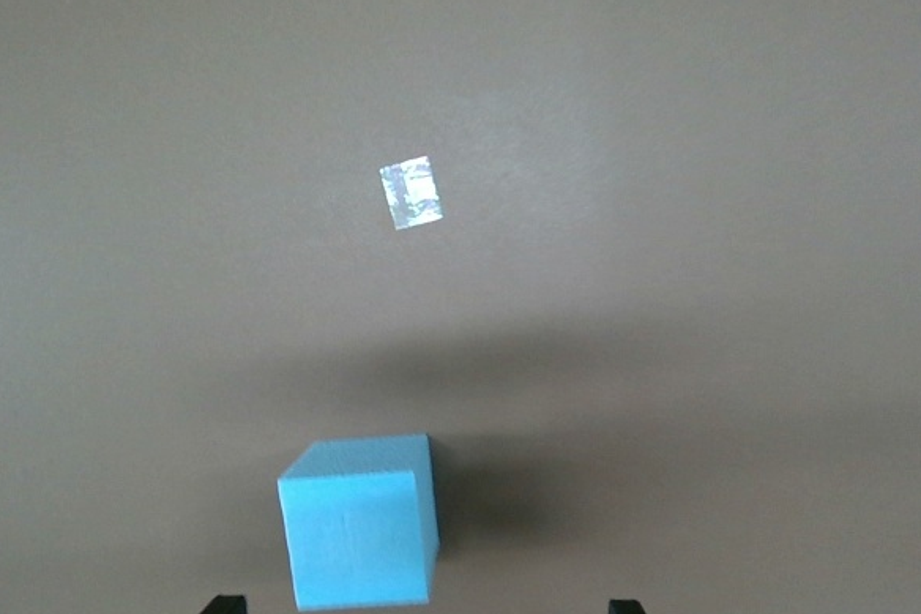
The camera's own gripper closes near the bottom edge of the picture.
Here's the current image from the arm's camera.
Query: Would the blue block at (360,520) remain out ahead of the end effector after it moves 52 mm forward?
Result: Yes.
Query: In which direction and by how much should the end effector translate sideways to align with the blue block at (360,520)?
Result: My estimate is 3 cm to the left.
